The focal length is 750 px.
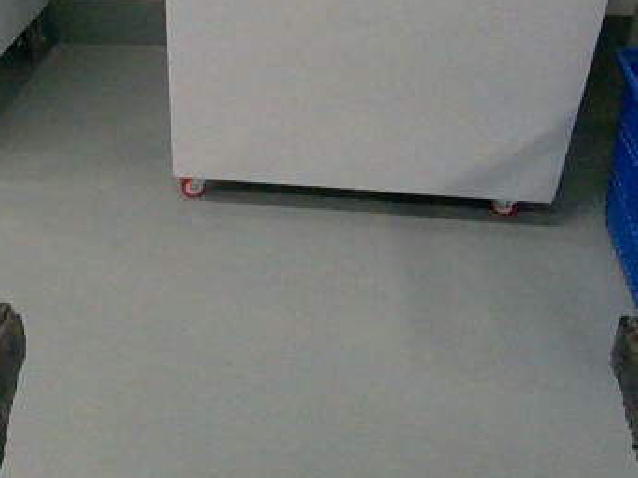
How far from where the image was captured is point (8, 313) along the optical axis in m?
0.093

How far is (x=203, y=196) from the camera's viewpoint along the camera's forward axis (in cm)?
100.3

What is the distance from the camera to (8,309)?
0.314 ft

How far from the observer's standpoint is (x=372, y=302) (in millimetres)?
870

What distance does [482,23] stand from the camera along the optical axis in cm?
85.2

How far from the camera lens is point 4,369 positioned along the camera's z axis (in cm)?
9.2

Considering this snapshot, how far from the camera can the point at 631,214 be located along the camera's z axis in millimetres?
858

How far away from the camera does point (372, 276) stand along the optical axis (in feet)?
2.954
